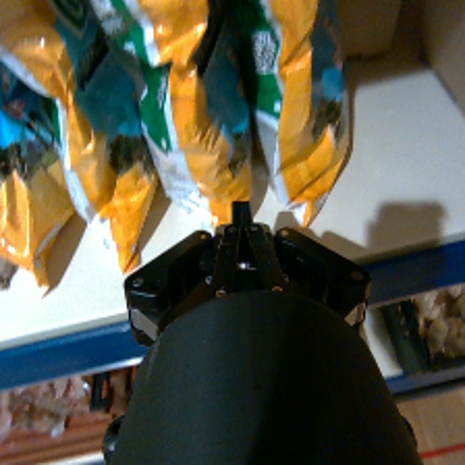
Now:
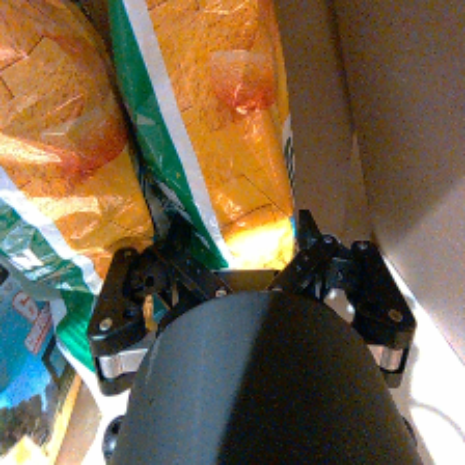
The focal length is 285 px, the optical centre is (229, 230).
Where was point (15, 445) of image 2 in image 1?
[133, 166]
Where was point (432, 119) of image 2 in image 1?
out of view
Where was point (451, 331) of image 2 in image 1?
out of view
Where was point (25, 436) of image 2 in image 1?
[138, 162]
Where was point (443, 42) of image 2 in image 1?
out of view
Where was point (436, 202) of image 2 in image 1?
out of view
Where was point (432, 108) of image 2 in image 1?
out of view
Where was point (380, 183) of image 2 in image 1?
out of view
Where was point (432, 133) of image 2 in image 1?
out of view
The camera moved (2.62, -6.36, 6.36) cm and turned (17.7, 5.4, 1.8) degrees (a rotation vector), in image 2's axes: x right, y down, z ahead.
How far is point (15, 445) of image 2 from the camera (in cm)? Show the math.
Same point in image 1: (133, 166)
Lens distortion: too large to triangulate
Depth ≈ 17.5 cm
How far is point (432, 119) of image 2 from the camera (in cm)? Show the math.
Same point in image 1: out of view, so can't triangulate
Depth ≈ 16.5 cm
